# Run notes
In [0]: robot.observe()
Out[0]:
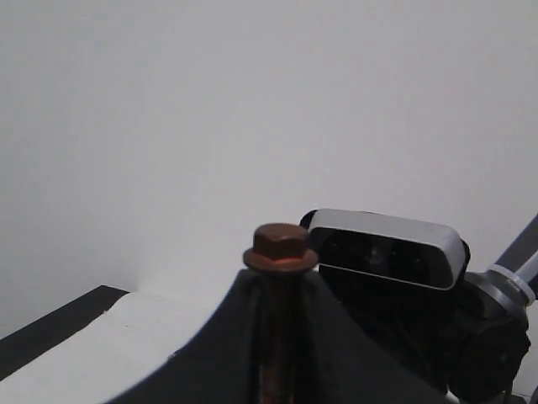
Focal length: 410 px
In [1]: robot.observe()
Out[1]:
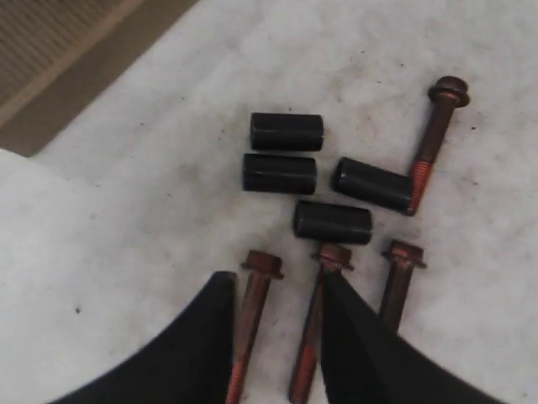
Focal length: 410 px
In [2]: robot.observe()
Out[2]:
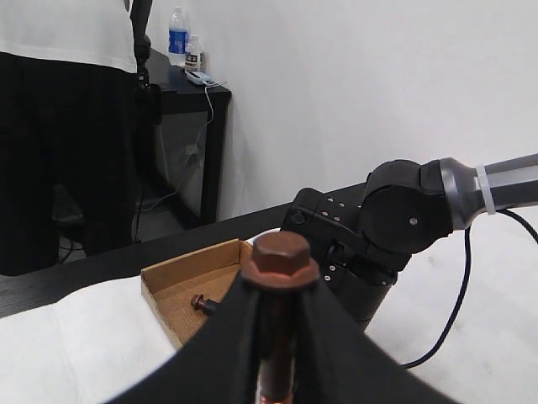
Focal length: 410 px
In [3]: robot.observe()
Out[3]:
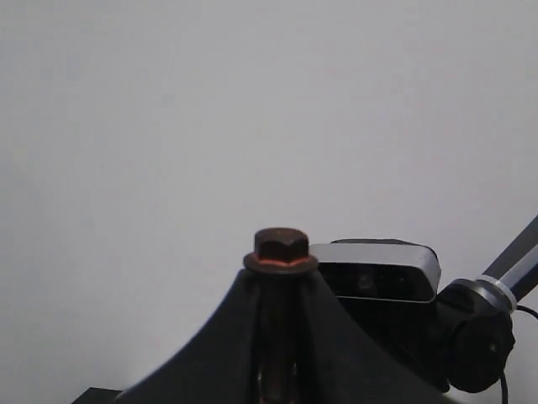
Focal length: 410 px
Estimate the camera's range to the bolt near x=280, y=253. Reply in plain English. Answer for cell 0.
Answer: In camera coordinates, the bolt near x=280, y=253 has a depth of 10.5 centimetres.
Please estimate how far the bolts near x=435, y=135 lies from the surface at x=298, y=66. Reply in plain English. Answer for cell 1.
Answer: The estimated distance from the surface at x=298, y=66 to the bolts near x=435, y=135 is 7.6 centimetres.
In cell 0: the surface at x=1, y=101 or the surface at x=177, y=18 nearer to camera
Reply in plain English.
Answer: Comparing the surface at x=1, y=101 and the surface at x=177, y=18, the smaller distance from the camera belongs to the surface at x=177, y=18.
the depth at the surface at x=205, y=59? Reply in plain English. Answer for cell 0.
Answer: The distance between the lens and the surface at x=205, y=59 is 67.3 centimetres.
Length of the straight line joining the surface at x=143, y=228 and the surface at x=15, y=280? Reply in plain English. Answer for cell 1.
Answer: The surface at x=143, y=228 and the surface at x=15, y=280 are 5.7 centimetres apart.
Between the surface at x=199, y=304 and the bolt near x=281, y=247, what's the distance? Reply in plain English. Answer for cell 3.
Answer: In the real scene, the surface at x=199, y=304 and the bolt near x=281, y=247 are separated by 67.8 centimetres, point to point.
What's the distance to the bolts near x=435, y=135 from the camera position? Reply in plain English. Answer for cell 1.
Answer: From the lens, the bolts near x=435, y=135 is about 20.6 centimetres away.
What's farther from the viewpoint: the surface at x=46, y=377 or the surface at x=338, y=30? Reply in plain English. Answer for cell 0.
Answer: Comparing the surface at x=338, y=30 and the surface at x=46, y=377, the more distant object is the surface at x=338, y=30.
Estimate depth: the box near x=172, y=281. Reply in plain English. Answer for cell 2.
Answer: Measured from the camera, the box near x=172, y=281 is 57.1 centimetres away.
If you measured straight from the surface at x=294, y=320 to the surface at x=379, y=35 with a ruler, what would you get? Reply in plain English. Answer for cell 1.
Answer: The distance separating the surface at x=294, y=320 and the surface at x=379, y=35 is roughly 15.2 centimetres.
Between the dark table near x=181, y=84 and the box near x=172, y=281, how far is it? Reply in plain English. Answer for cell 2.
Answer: Between the box near x=172, y=281 and the dark table near x=181, y=84, the distance is 104.6 centimetres.
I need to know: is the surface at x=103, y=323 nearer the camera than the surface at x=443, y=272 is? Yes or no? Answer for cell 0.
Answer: No
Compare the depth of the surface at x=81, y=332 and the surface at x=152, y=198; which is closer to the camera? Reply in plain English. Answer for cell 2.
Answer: Of the surface at x=81, y=332 and the surface at x=152, y=198, the shallower in depth is the surface at x=81, y=332.
